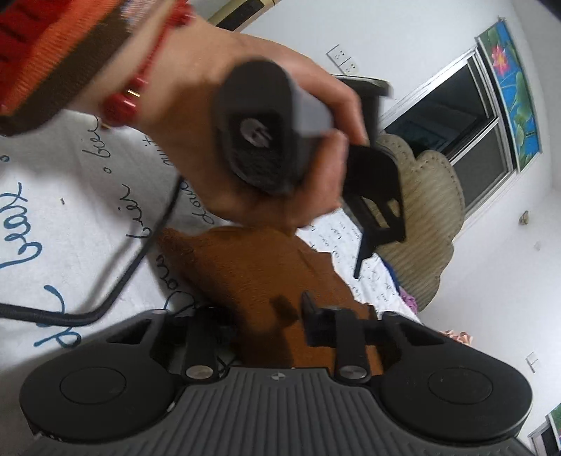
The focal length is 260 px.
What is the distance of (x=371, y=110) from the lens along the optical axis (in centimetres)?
17.4

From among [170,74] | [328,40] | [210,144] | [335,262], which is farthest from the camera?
[328,40]

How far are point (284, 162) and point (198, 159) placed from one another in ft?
0.138

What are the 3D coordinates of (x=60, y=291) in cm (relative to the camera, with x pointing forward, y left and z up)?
(7.9, 9.1, -2.3)

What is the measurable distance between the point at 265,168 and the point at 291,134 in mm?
20

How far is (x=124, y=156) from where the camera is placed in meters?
0.165

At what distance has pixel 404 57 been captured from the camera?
1.036m

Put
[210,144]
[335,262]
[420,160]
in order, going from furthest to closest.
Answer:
[420,160] → [335,262] → [210,144]

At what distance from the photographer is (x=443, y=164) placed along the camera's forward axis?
1.358 metres

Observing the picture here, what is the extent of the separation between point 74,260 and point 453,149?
1.931 metres

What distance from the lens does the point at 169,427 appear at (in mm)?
37

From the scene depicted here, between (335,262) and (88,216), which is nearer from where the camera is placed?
(88,216)

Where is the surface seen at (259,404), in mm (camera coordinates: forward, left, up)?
(46, 4, -35)

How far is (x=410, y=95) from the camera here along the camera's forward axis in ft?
3.857

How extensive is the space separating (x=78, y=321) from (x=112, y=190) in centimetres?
9.1

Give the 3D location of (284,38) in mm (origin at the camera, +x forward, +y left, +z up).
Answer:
(961, -32, 927)

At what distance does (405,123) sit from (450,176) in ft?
1.586

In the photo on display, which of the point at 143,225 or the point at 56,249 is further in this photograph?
the point at 143,225

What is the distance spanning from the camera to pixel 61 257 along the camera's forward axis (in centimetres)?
8.7

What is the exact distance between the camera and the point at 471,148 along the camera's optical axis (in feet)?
4.501

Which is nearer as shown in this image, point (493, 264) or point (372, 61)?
point (372, 61)

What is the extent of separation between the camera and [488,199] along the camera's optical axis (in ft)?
5.186

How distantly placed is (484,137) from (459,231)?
2.499 ft
